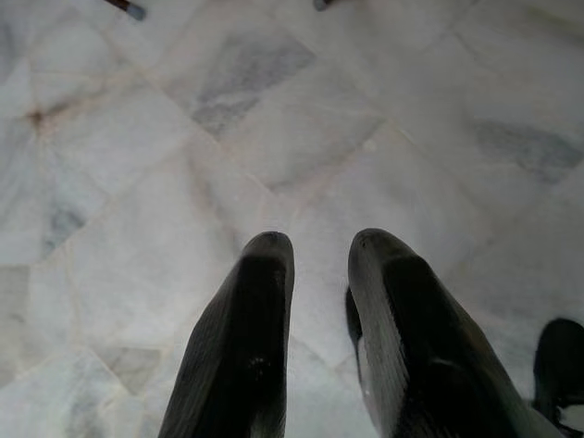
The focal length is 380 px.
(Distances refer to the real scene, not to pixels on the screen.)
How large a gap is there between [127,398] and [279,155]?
536 mm

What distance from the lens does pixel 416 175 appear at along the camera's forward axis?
0.65 meters

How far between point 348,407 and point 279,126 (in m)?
0.51

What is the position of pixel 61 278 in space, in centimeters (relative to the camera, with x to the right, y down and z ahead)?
(-46.2, 11.9, 75.0)

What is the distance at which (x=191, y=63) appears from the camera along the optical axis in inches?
29.94

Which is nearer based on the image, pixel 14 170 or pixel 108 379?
pixel 108 379

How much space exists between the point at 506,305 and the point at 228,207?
501 mm

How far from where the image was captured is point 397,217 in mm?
644

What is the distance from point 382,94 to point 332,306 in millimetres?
389

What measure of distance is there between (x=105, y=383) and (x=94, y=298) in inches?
6.37

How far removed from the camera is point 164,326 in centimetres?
69.9

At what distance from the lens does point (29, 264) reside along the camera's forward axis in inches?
30.33

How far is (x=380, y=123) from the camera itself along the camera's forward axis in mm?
666

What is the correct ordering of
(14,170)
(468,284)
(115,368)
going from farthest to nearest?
(14,170) > (115,368) > (468,284)

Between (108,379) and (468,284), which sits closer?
(468,284)

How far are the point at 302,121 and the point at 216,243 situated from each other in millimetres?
275

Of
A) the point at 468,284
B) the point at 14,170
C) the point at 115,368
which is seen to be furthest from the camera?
the point at 14,170

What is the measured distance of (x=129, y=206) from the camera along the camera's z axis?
742 mm

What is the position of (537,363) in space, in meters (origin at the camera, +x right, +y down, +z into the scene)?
(0.382, 0.225, 0.577)

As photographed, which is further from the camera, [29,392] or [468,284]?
[29,392]

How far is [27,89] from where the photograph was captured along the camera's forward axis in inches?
32.61

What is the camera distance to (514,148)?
63.2cm

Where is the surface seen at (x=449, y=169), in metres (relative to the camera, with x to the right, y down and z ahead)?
(0.269, -0.084, 0.637)
